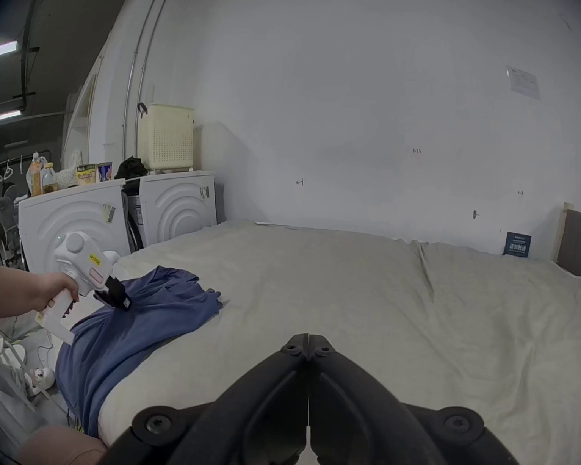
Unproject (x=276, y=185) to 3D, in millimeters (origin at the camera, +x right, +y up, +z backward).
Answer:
(-89, 291, -1325)

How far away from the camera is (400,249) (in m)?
0.812

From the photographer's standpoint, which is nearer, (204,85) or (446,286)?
(446,286)

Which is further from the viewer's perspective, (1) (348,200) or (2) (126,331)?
(1) (348,200)

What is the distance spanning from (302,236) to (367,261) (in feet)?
1.264

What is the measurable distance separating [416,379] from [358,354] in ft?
0.358

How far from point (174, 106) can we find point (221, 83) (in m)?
0.407

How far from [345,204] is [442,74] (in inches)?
35.94

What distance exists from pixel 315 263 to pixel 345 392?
637 mm

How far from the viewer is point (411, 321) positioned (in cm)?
38.2

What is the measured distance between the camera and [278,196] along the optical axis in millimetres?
1333

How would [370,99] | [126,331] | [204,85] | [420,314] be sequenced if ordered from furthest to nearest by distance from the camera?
1. [204,85]
2. [370,99]
3. [420,314]
4. [126,331]

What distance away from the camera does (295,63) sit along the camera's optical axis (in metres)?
1.069

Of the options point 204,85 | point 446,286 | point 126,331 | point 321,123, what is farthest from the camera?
point 204,85

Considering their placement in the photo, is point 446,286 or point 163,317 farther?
point 446,286

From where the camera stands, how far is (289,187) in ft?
4.209

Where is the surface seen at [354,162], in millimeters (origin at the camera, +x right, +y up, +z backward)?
(330, 373, -1067)

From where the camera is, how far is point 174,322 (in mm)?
370

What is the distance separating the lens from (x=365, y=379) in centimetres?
6.4

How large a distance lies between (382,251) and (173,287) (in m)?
0.733

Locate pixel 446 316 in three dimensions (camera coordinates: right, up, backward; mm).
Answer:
(345, -186, -370)

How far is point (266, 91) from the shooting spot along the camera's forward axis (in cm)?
120.3

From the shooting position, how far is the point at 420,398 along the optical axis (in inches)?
8.25
